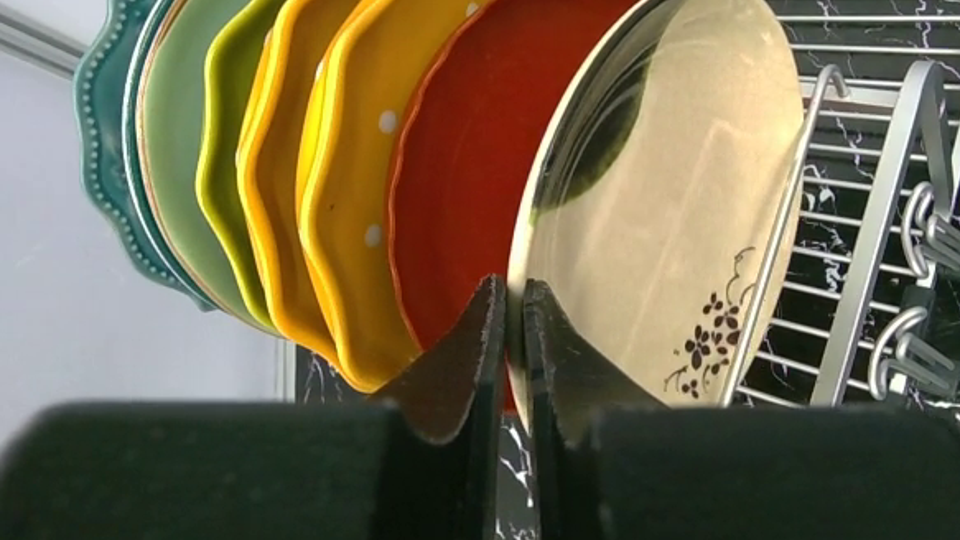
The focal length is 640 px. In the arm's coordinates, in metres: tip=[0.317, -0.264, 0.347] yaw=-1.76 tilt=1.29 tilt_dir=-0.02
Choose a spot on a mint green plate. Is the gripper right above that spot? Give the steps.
Mint green plate: at (167, 112)
Going straight down, the gripper lands at: (616, 336)
Gap right in the picture ~ -0.136 m
Gap up in the picture ~ 0.079 m
Picture right, in the arm's axes = (cos(yaw), sin(yaw)) = (cos(-1.76), sin(-1.76)) = (-0.188, -0.982)
Picture up, in the arm's axes = (-sin(yaw), cos(yaw)) = (0.982, -0.188)
Move = gap right * picture right + gap up * picture up = -0.136 * (-0.188, -0.982) + 0.079 * (0.982, -0.188) = (0.103, 0.119) m
Target = tip + move = (0.317, -0.264) + (0.103, 0.119) = (0.420, -0.145) m
Distance to move = sqrt(0.103**2 + 0.119**2) = 0.157 m
Lined up (within 0.02 m)? 0.157 >= 0.02, so no
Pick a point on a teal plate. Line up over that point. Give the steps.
Teal plate: at (101, 76)
Going straight down, the gripper lands at: (616, 336)
Gap right in the picture ~ -0.183 m
Gap up in the picture ~ 0.106 m
Picture right, in the arm's axes = (cos(yaw), sin(yaw)) = (cos(-1.76), sin(-1.76)) = (-0.188, -0.982)
Picture up, in the arm's axes = (-sin(yaw), cos(yaw)) = (0.982, -0.188)
Move = gap right * picture right + gap up * picture up = -0.183 * (-0.188, -0.982) + 0.106 * (0.982, -0.188) = (0.138, 0.160) m
Target = tip + move = (0.317, -0.264) + (0.138, 0.160) = (0.455, -0.104) m
Distance to move = sqrt(0.138**2 + 0.160**2) = 0.211 m
Lined up to begin with (within 0.02 m)? 0.211 >= 0.02, so no
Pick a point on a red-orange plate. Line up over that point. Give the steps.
Red-orange plate: at (488, 96)
Going straight down, the gripper lands at: (616, 336)
Gap right in the picture ~ -0.032 m
Gap up in the picture ~ 0.079 m
Picture right, in the arm's axes = (cos(yaw), sin(yaw)) = (cos(-1.76), sin(-1.76)) = (-0.188, -0.982)
Picture up, in the arm's axes = (-sin(yaw), cos(yaw)) = (0.982, -0.188)
Move = gap right * picture right + gap up * picture up = -0.032 * (-0.188, -0.982) + 0.079 * (0.982, -0.188) = (0.084, 0.017) m
Target = tip + move = (0.317, -0.264) + (0.084, 0.017) = (0.401, -0.247) m
Distance to move = sqrt(0.084**2 + 0.017**2) = 0.086 m
Lined up to begin with (within 0.02 m)? 0.086 >= 0.02, so no
